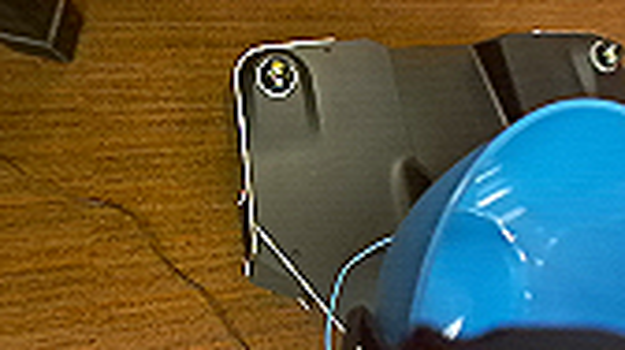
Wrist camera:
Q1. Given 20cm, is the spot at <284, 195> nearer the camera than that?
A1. no

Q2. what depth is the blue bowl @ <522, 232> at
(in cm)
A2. The blue bowl @ <522, 232> sits about 17.7cm away.

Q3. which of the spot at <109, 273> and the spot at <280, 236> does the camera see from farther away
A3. The spot at <109, 273> is deeper.

